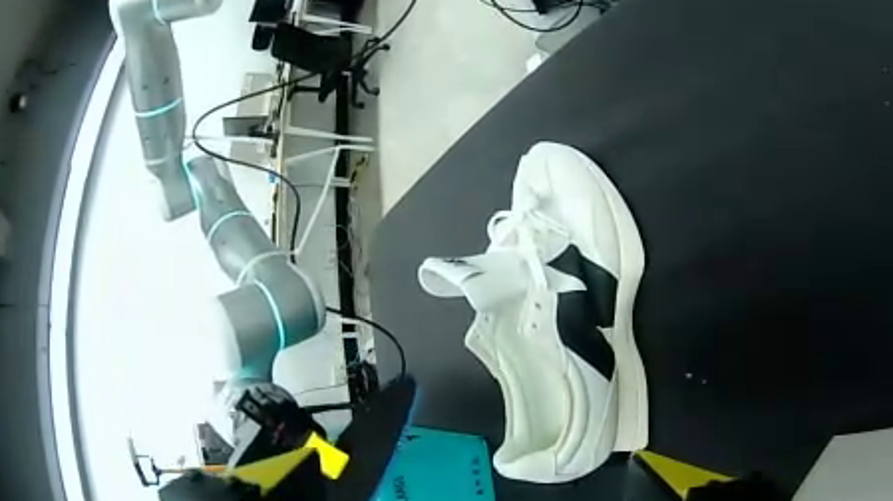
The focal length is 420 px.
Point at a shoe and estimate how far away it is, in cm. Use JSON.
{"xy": [553, 281], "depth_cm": 29.5}
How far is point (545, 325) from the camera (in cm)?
29.0
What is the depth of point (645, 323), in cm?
32.5
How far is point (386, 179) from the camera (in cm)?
281.4
